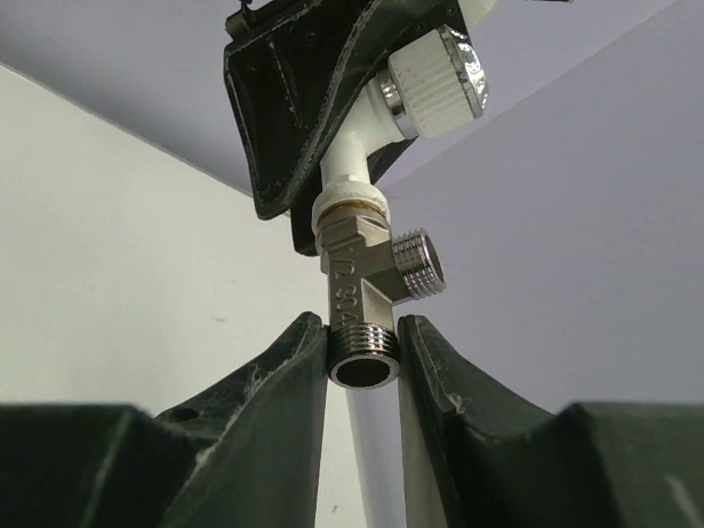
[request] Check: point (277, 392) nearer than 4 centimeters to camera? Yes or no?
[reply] No
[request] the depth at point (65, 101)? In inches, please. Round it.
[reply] About 27 inches.
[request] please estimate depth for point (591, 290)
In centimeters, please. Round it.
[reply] Roughly 70 centimeters from the viewpoint.
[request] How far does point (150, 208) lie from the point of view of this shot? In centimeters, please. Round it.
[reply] 72 centimeters or so.
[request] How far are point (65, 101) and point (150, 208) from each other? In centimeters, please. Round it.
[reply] Just about 18 centimeters.
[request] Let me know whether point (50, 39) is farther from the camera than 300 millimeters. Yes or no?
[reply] Yes
